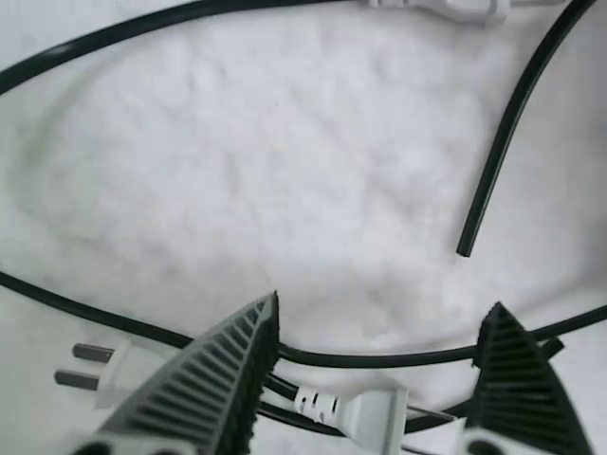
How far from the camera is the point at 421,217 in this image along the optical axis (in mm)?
139

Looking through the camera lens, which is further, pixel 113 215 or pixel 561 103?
pixel 113 215

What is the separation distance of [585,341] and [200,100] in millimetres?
148

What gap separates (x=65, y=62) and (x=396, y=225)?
0.121 metres

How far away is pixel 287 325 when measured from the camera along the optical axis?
150 millimetres

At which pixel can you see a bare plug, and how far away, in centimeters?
[115,375], 13.9 centimeters

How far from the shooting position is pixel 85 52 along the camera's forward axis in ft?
0.458

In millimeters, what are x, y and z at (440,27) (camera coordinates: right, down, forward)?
(41, -60, 129)

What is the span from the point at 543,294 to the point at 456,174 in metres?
0.048

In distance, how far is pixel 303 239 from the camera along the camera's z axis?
14.4cm

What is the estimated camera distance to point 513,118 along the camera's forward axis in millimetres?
129

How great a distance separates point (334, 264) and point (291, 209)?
0.024 m

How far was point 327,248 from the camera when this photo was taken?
0.144 m

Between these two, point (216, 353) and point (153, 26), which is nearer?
point (216, 353)

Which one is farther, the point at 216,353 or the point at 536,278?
the point at 536,278

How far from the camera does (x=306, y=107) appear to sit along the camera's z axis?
0.137 metres

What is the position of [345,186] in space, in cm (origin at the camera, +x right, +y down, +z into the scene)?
(1.4, -1.4, 14.0)

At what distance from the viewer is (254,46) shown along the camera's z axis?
136mm
